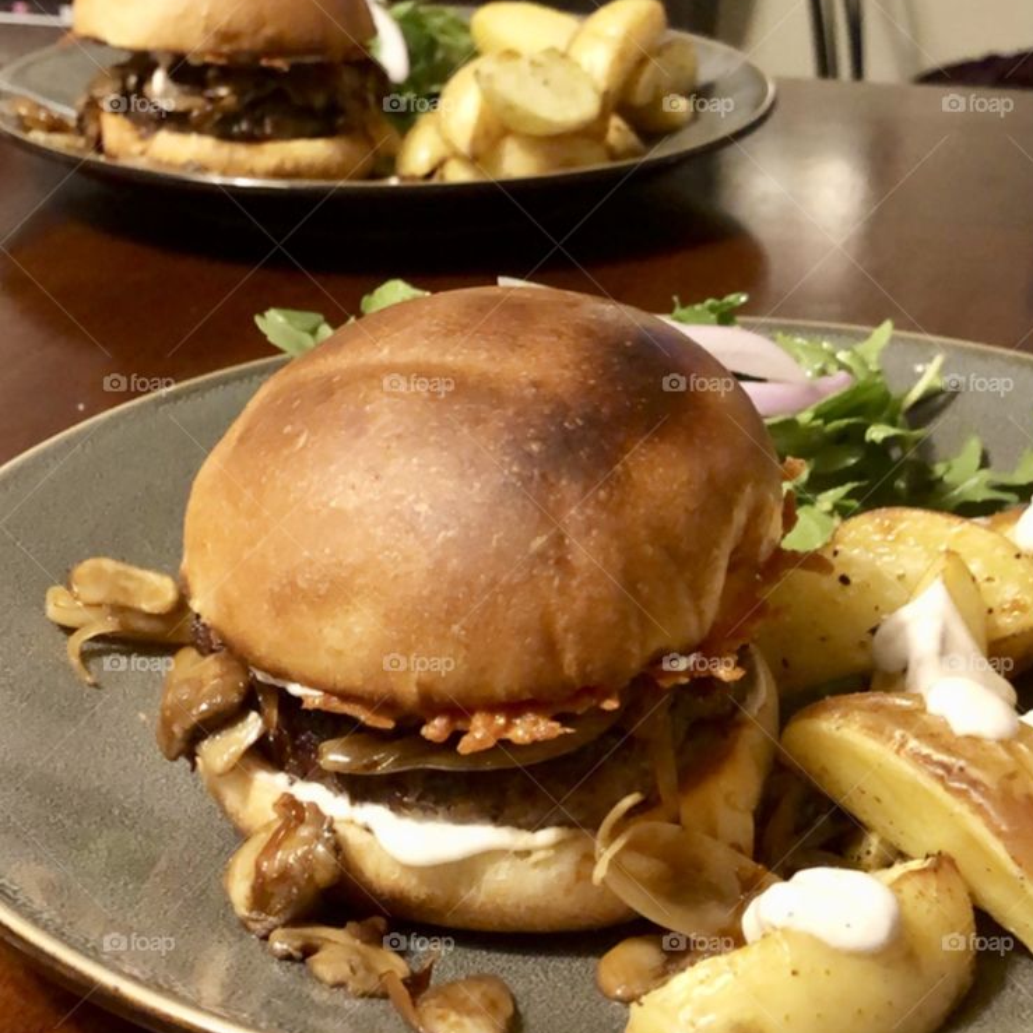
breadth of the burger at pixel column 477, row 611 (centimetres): 11.4
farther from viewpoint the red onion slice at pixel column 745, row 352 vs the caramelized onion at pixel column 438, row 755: red onion slice
